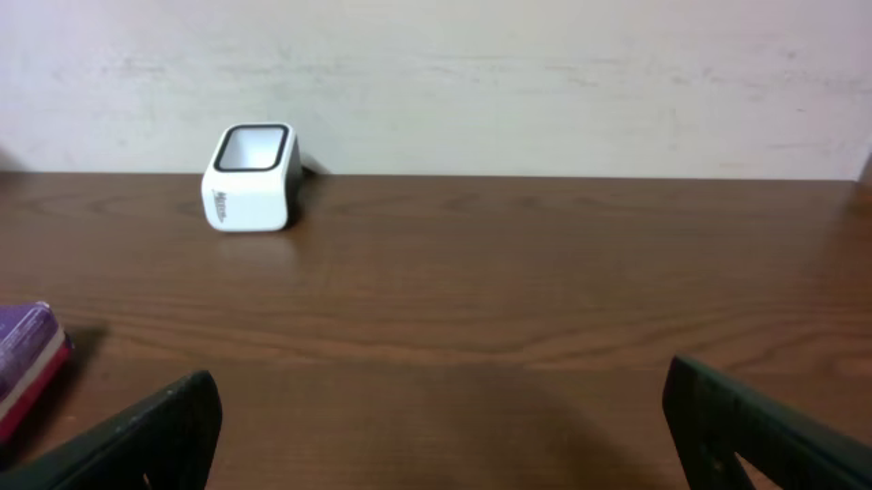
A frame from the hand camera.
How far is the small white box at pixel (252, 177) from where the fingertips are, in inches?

16.5 inches

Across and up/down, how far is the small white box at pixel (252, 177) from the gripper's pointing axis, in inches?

7.4 inches to the left / 2.2 inches down

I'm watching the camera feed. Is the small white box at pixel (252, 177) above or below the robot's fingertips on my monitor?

above

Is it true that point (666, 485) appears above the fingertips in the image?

no

